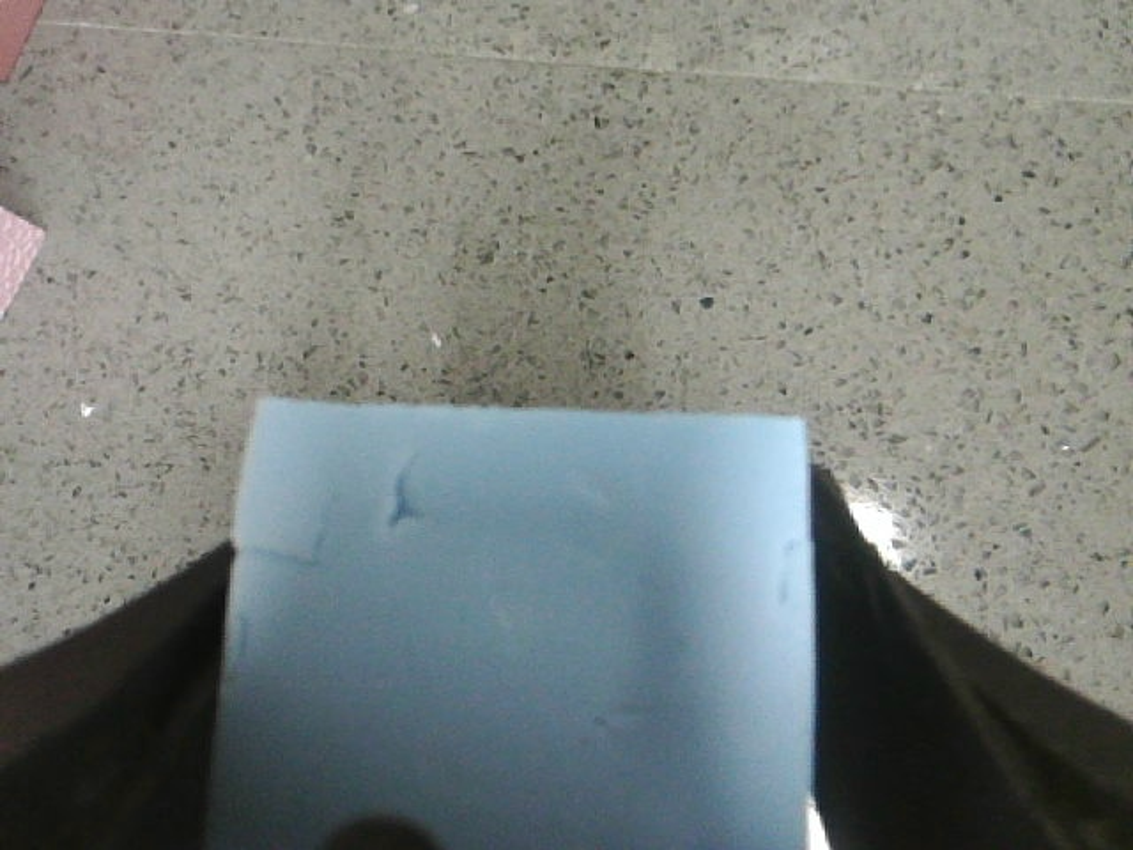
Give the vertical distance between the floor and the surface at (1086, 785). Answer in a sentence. It's 0.134 m up.
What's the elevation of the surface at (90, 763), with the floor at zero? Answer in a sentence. Its height is 0.137 m.
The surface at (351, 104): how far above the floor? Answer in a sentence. Its height is 0.000 m.
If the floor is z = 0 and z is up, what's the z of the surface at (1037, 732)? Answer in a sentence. Its height is 0.130 m.
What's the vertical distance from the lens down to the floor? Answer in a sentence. It's 0.206 m up.
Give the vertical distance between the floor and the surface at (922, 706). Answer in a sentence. Its height is 0.119 m.
